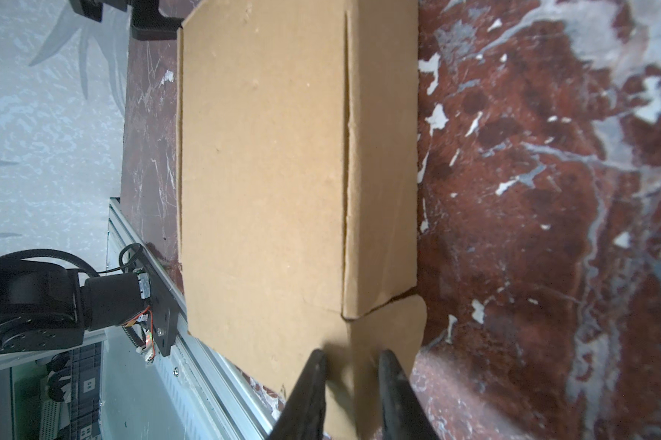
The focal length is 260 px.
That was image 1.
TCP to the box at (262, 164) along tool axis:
49 mm.
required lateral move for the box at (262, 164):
Left.
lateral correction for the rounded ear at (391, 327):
18 mm to the right.
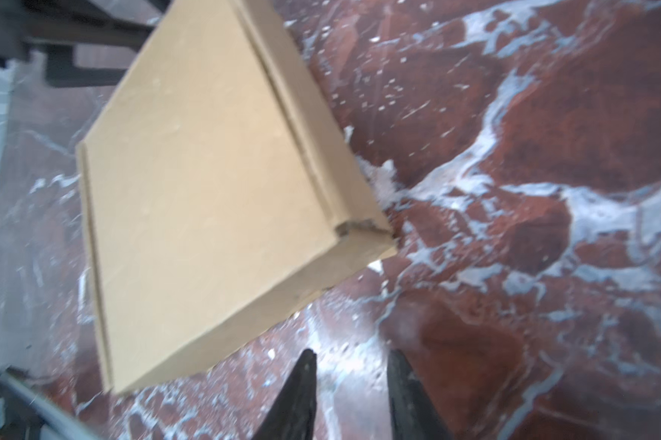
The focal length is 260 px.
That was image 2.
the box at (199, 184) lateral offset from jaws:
63 mm to the left.
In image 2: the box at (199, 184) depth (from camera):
112 mm.
